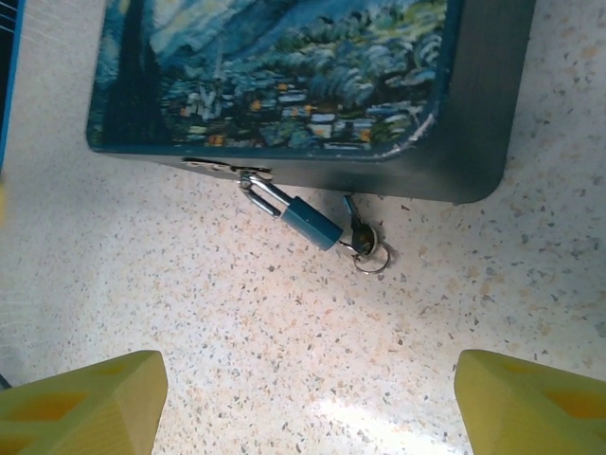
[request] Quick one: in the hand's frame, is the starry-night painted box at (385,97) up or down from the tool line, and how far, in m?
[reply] The up/down move of the end effector in its own frame that lines it up with the starry-night painted box at (385,97) is 0.063 m up.
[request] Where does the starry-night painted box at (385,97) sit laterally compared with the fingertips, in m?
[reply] Approximately 0.016 m right.
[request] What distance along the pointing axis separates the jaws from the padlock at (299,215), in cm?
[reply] That'd be 7.6 cm.
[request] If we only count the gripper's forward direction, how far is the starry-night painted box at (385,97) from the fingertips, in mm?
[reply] The starry-night painted box at (385,97) is 16 mm ahead.
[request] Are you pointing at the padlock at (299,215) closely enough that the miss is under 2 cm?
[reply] Yep
